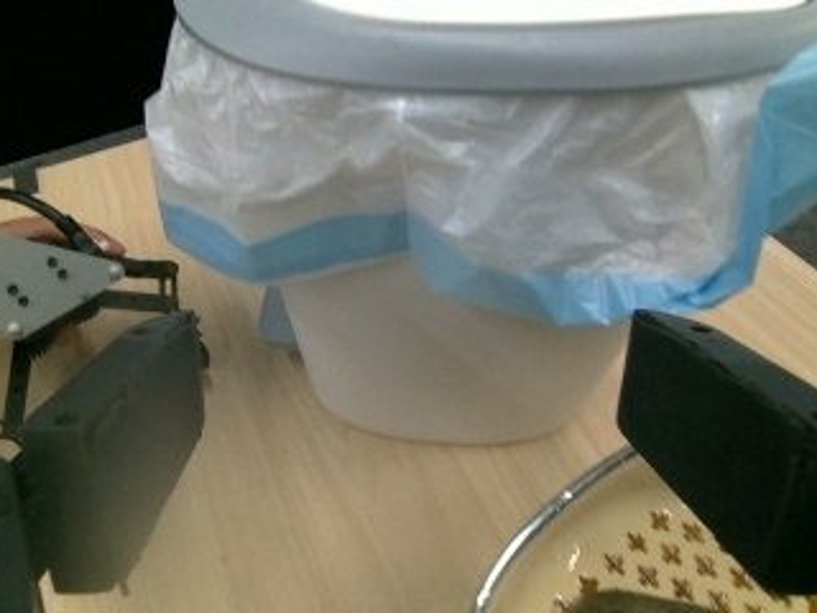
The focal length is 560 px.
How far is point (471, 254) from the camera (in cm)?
15.5
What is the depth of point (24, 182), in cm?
51.4
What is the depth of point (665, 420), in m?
0.085
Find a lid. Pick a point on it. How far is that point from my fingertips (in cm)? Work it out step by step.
Where the fingertips would meet: at (405, 338), depth: about 11.2 cm
Lid: at (417, 44), depth: about 13.6 cm
Forward = object depth - fingertip depth = 13.6 - 11.2 = 2.4 cm
Right of the fingertips: about 0.5 cm
Down from the fingertips: about -7.1 cm
Distance = sqrt(forward^2 + right^2 + down^2) = sqrt(2.4^2 + 0.5^2 + (-7.1)^2) = 7.5 cm
